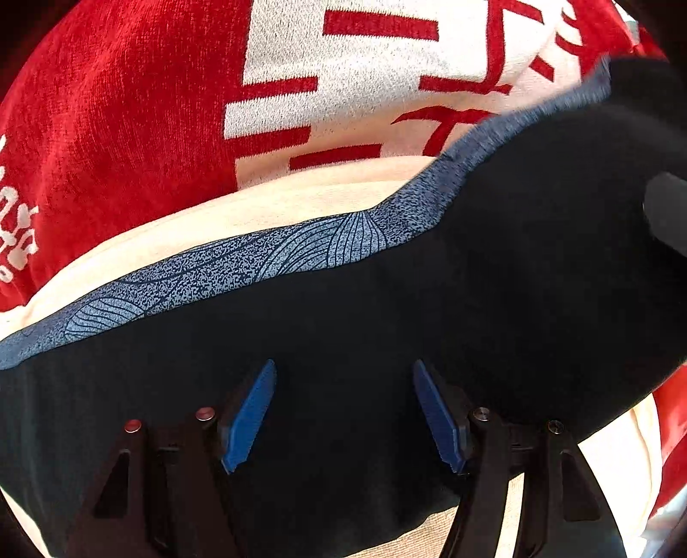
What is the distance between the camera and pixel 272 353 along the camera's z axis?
0.14m

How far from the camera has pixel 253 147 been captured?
0.16m

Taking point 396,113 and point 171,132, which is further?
point 396,113

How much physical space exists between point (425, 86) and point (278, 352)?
0.21 metres

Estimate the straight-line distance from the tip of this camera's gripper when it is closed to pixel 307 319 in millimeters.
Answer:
32

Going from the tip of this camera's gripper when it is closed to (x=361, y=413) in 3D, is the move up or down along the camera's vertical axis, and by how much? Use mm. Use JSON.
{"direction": "down", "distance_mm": 25}

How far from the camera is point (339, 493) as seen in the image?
97 millimetres

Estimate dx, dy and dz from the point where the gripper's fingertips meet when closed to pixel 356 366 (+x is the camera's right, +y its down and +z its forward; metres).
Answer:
(0.006, 0.004, 0.003)

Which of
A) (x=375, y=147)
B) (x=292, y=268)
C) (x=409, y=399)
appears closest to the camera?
(x=409, y=399)

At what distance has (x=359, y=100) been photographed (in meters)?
0.15

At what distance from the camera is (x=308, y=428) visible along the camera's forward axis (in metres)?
0.12

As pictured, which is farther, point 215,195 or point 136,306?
point 215,195

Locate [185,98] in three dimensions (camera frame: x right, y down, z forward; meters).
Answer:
(-0.100, -0.122, 0.110)

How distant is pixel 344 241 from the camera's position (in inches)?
6.60

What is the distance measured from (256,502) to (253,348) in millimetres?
83

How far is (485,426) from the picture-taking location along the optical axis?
6.8cm

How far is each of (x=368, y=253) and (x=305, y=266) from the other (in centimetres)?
4.0

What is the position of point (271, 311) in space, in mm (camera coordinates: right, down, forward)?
(-42, 11, 147)

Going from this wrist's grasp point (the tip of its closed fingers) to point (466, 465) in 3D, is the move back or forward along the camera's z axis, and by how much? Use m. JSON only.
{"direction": "back", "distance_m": 0.070}

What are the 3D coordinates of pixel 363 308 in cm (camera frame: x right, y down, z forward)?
(1.1, 0.9, 15.0)

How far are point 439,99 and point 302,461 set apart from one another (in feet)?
0.87

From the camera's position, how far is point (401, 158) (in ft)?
0.71

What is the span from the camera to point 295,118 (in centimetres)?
15.1

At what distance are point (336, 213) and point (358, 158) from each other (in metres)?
0.07

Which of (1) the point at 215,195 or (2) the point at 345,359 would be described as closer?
(2) the point at 345,359

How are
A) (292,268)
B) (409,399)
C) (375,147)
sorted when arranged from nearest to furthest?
(409,399)
(292,268)
(375,147)

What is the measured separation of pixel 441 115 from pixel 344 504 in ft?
0.93
